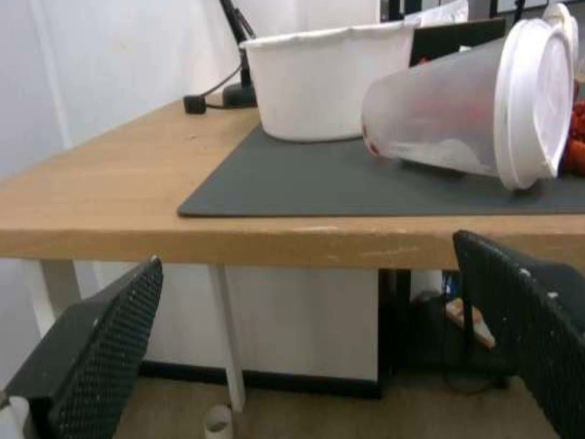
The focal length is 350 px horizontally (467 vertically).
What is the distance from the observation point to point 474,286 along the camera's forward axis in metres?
0.114

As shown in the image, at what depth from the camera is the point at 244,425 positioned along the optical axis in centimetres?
108.6

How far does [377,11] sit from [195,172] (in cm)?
55.2

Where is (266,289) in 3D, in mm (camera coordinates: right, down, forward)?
(-81, 162, 1079)

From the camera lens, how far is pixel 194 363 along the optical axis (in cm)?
122.4

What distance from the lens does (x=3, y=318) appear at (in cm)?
78.5

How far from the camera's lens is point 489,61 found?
0.795 feet

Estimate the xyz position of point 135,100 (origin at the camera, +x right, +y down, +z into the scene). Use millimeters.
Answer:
(-427, -242, 935)

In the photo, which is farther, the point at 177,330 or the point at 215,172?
the point at 177,330

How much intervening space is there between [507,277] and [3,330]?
1.026 metres

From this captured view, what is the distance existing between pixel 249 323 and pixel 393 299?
0.530m

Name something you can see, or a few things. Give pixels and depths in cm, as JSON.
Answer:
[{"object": "translucent white-lidded cup", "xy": [464, 117], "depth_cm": 25.7}]

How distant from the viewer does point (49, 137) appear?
0.948m

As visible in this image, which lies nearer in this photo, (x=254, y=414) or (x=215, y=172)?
(x=215, y=172)

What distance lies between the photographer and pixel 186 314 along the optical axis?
117.1 centimetres

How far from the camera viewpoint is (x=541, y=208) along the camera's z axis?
9.79 inches

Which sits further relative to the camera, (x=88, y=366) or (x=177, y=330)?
(x=177, y=330)

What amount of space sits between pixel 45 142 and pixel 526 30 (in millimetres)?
1096
